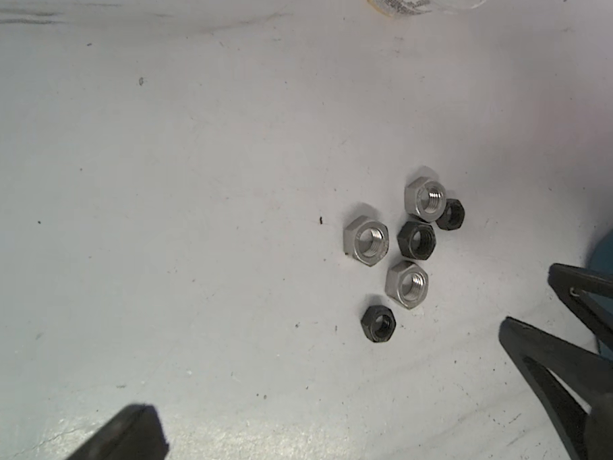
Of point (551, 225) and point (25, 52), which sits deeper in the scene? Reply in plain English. Of point (551, 225) and point (25, 52), the more remote from the camera is point (551, 225).
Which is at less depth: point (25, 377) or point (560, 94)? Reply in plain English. For point (25, 377) versus point (560, 94), closer to the camera is point (25, 377).
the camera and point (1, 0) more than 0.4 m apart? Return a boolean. false
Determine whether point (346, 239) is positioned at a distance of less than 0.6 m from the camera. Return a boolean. true
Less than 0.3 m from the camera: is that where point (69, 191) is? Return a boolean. true
